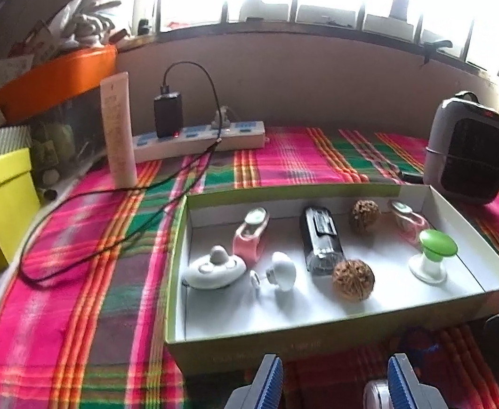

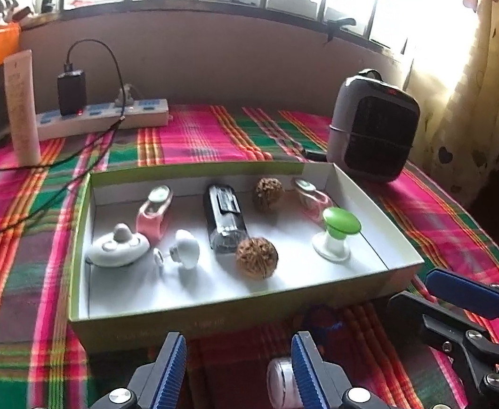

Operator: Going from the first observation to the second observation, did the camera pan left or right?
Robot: right
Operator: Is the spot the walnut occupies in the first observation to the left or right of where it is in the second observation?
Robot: right
